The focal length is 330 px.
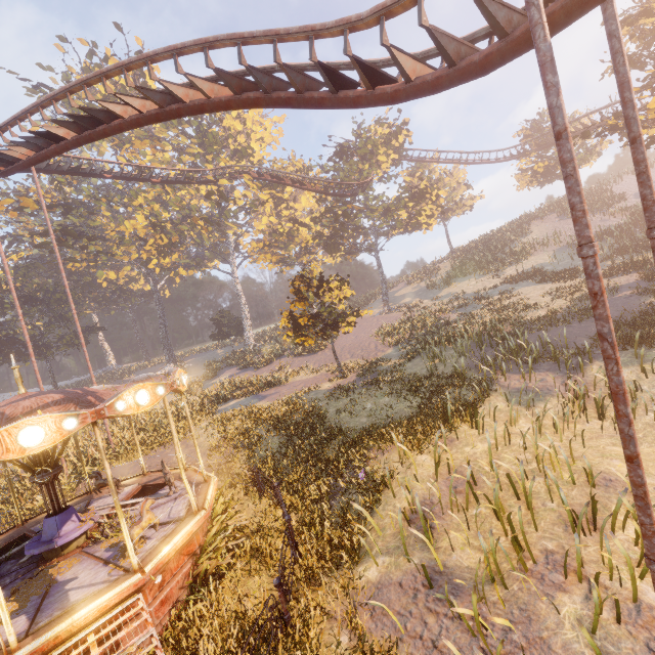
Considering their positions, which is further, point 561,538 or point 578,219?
point 561,538

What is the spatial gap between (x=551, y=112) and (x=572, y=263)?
28.7 meters

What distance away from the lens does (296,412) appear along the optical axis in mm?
16438

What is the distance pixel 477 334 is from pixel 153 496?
58.4ft

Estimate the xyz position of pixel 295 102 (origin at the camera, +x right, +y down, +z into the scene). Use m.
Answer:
(-0.75, -5.23, 7.63)

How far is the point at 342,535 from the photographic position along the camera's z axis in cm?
812

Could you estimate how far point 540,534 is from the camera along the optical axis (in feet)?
21.3

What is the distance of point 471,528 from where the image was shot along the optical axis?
24.0ft

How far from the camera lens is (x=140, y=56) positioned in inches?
308

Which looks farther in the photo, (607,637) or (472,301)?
(472,301)

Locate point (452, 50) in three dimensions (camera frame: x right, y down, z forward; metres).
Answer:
(2.08, -4.60, 5.45)

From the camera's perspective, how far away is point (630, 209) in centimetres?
2992

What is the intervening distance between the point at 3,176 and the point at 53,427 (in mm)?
18769

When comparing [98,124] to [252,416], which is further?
[252,416]

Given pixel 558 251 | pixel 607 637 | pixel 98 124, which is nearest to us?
pixel 607 637

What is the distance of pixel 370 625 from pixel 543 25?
9511mm

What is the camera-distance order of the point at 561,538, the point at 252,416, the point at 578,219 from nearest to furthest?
1. the point at 578,219
2. the point at 561,538
3. the point at 252,416

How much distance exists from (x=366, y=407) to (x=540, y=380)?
23.9 feet

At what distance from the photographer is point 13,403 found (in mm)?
8000

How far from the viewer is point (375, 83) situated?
6.68 m

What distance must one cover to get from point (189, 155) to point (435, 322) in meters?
33.1

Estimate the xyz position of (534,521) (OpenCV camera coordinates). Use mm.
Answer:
(4140, 3875, 6543)

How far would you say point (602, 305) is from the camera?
3908mm
